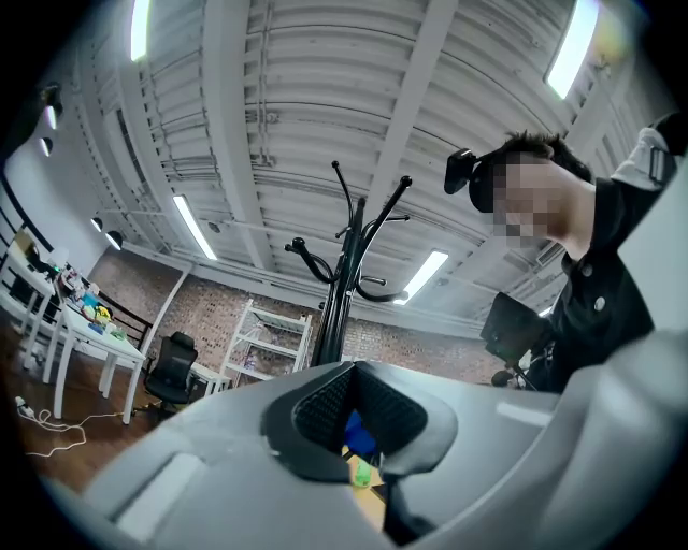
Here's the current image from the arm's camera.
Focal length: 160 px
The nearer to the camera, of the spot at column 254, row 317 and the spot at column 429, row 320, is the spot at column 254, row 317.
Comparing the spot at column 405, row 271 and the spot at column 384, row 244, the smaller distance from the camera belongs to the spot at column 384, row 244.
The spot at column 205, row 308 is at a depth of 258 cm.
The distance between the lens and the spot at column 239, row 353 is 234 cm.
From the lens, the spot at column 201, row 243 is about 192 cm away.
